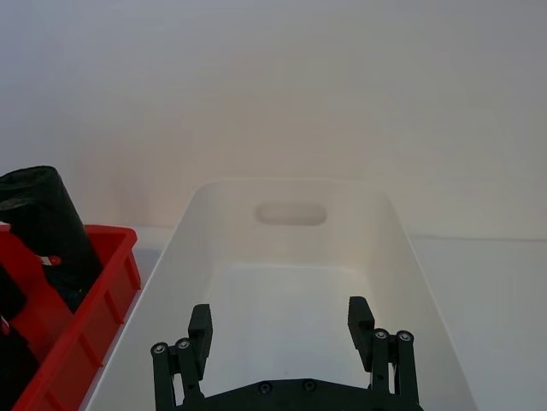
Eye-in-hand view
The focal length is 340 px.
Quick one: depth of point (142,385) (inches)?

About 8.7 in.

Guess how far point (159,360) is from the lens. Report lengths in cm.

About 13.2 cm.

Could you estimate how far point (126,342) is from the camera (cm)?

About 20.4 cm.

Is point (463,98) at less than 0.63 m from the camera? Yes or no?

Yes.

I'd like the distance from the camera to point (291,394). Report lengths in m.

About 0.108 m.

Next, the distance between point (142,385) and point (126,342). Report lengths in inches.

About 1.6 in.

